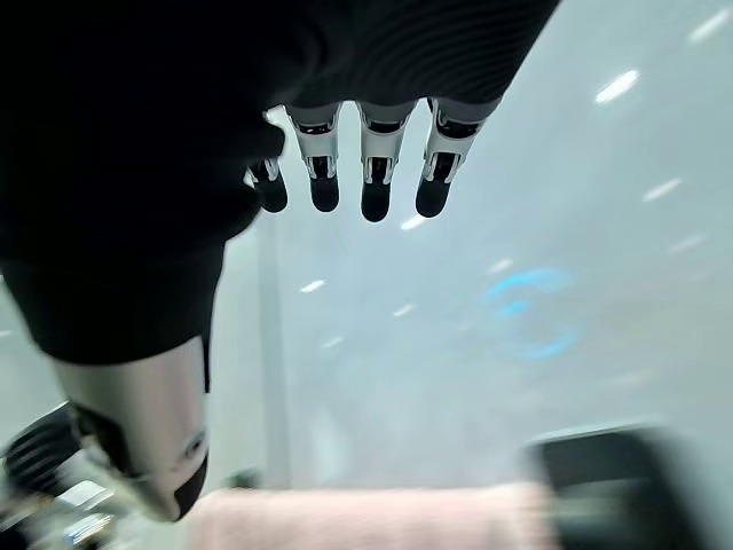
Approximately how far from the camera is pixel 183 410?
0.241 ft

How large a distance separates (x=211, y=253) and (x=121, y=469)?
48 millimetres

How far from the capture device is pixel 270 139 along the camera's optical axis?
2.52 inches

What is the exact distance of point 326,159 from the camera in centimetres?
16.9

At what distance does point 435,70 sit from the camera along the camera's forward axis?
0.267 feet

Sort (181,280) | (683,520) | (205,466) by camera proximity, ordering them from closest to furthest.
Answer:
(181,280) → (205,466) → (683,520)

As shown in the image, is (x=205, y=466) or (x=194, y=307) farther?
(x=205, y=466)

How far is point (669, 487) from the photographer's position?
0.191 m

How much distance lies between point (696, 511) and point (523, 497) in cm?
8.4

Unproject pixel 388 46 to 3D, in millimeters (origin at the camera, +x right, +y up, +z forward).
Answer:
(8, 49, 73)

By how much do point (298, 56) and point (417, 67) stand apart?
3.3 cm

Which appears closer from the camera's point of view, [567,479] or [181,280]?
[181,280]

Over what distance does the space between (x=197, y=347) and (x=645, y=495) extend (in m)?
0.248

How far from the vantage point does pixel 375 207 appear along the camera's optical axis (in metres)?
0.188

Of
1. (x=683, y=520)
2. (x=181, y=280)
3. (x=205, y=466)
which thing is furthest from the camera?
(x=683, y=520)

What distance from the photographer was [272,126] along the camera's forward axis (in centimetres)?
6.4

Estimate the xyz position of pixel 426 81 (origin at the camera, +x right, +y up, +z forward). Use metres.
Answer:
(0.018, 0.049, 0.085)

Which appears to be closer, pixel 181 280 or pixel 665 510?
pixel 181 280

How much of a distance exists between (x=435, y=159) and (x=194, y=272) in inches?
4.85

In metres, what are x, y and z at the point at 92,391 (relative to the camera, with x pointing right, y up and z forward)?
(-0.046, -0.018, 0.065)

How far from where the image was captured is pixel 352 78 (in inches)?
3.16

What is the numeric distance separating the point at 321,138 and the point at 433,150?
47mm

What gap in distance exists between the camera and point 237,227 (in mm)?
66
